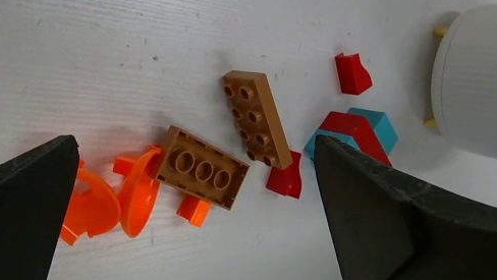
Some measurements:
1. Putting the brown lego at (247, 90) and the red block at (353, 74) in a lunchbox without changing their sideways order in the image, on which side does the red block at (353, 74) end up: right or left?
Right
2. If a push sent the brown lego at (247, 90) sliding away from the red block at (353, 74), which direction would it head from the camera's viewpoint, left or right?
Left
